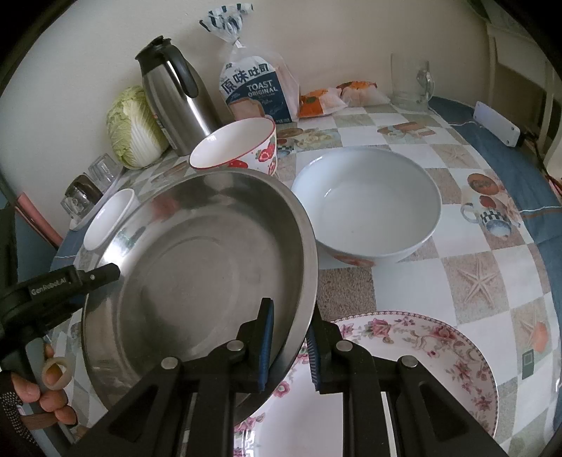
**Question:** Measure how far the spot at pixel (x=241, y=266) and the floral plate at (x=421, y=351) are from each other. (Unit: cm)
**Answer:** around 14.8 centimetres

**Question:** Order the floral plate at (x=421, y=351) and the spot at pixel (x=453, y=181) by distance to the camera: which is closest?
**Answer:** the floral plate at (x=421, y=351)

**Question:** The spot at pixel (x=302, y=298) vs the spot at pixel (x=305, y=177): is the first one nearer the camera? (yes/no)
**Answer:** yes

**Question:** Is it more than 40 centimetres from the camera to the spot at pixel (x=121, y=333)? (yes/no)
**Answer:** no

